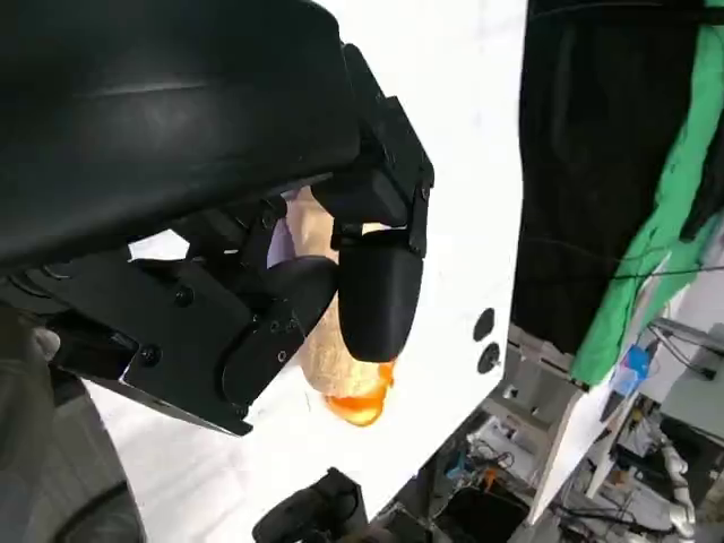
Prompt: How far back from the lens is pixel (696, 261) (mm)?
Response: around 1198 mm

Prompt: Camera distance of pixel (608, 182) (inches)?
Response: around 32.5 in

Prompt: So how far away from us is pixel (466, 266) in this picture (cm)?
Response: around 57.7 cm

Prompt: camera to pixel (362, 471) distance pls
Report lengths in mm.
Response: around 562 mm

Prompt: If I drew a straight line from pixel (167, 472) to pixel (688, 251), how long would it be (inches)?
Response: around 48.4 in

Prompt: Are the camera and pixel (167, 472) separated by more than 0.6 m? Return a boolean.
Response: false

